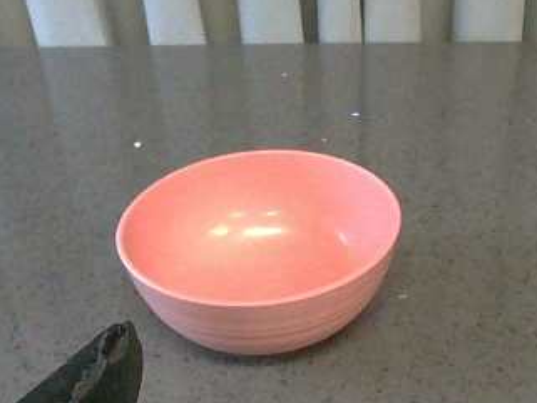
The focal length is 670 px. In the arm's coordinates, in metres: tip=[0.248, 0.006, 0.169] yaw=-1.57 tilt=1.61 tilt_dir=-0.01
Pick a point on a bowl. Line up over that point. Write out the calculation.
Bowl: at (260, 251)
Where the gripper would land: below the image
Gap right in the image ≈ -0.055 m
Gap up in the image ≈ 0.239 m
Image right, in the arm's axes = (cos(yaw), sin(yaw)) = (cos(-1.57), sin(-1.57)) = (0.001, -1.000)
Image up, in the arm's axes = (-sin(yaw), cos(yaw)) = (1.000, 0.001)
Move = gap right * image right + gap up * image up = -0.055 * (0.001, -1.000) + 0.239 * (1.000, 0.001) = (0.239, 0.055) m
Goal = tip + move = (0.248, 0.006) + (0.239, 0.055) = (0.487, 0.061) m
Distance to move = sqrt(0.239^2 + 0.055^2) = 0.245 m
Lined up already (within 0.02 m)? 0.245 >= 0.02, so no
